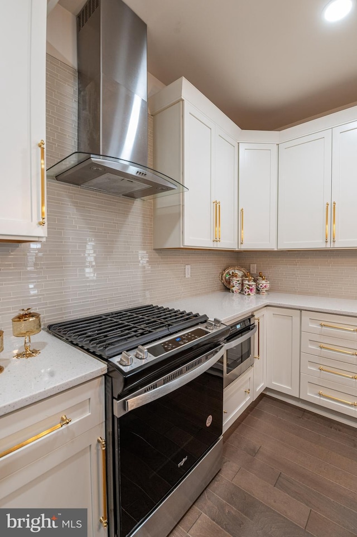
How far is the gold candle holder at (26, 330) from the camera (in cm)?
100.1
